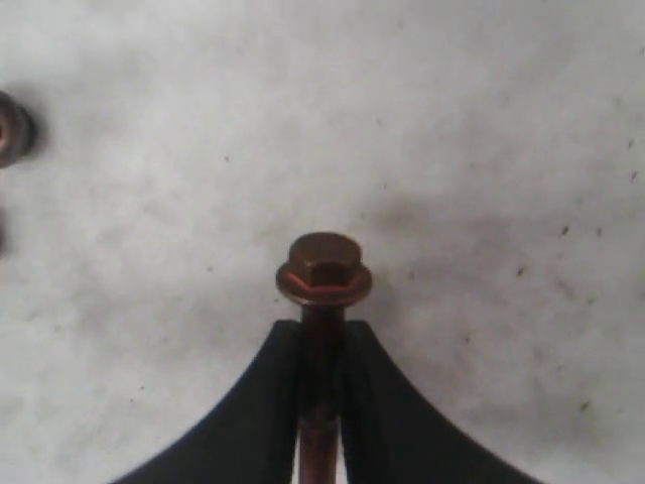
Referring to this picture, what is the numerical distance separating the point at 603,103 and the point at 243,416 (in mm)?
119

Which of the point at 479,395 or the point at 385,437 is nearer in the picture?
the point at 385,437

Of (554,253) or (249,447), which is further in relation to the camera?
(554,253)

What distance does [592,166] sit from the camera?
0.134 m

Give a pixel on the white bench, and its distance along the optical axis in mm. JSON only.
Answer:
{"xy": [484, 151], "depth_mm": 136}

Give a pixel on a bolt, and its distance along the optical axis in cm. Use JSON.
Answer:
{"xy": [325, 270], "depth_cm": 9.1}

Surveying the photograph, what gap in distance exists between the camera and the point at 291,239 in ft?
0.475

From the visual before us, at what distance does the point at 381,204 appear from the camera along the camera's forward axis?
0.141m

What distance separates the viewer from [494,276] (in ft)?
0.463

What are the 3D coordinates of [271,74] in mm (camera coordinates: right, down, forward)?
(-15, -41, 137)

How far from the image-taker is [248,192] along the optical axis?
0.144 metres

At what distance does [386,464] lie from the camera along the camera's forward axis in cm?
6.4

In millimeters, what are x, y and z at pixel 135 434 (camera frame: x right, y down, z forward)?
(-60, 68, 159)

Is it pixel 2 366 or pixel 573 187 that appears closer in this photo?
pixel 573 187

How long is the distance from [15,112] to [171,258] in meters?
0.056

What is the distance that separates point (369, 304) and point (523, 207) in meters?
0.051

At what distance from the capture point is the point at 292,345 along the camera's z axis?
10.0 centimetres

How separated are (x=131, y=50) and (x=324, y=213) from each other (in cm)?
7.1

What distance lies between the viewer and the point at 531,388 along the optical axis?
0.145 metres
